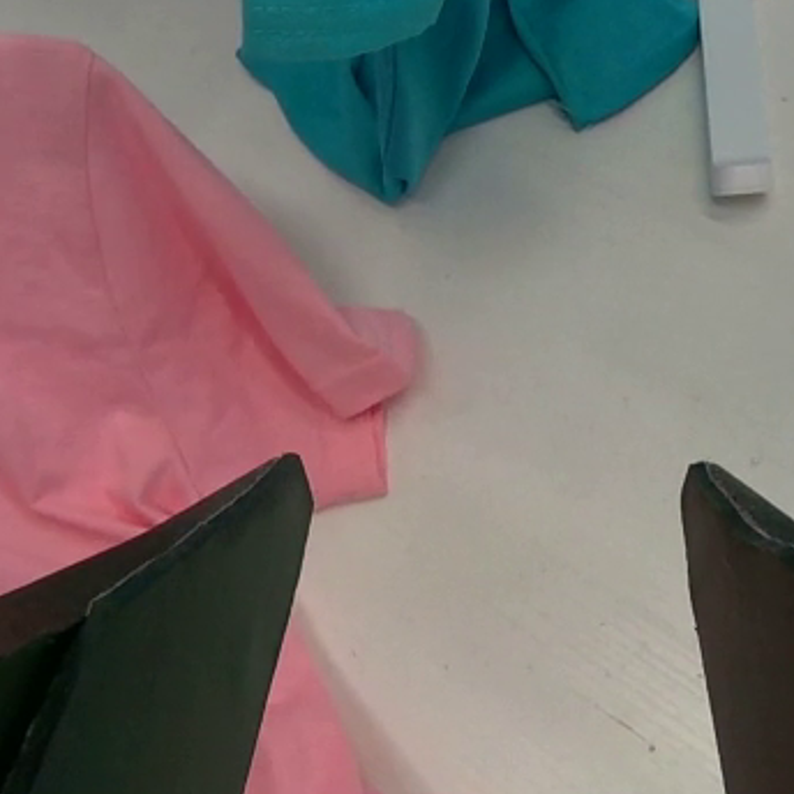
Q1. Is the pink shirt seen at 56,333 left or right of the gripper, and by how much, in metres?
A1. left by 0.185 m

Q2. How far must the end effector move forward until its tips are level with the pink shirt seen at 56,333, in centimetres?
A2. 15.9 cm

